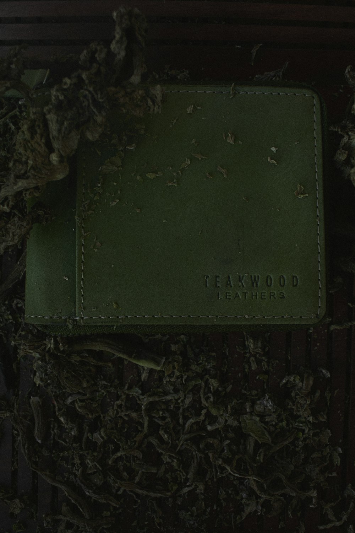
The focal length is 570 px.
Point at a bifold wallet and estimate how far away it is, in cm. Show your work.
Position in the image: (191, 218)
Endpoints: (27, 299), (325, 152)
Span in pixels = sqrt((325 - 27)^2 + (299 - 152)^2) = 332 px
Real span: about 12.6 cm
Depth = focal length * real span / span in pixels = 570 * 12.6 / 332 = 21.6 cm
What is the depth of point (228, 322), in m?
0.220
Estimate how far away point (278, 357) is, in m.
0.246
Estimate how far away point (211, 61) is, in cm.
24.3
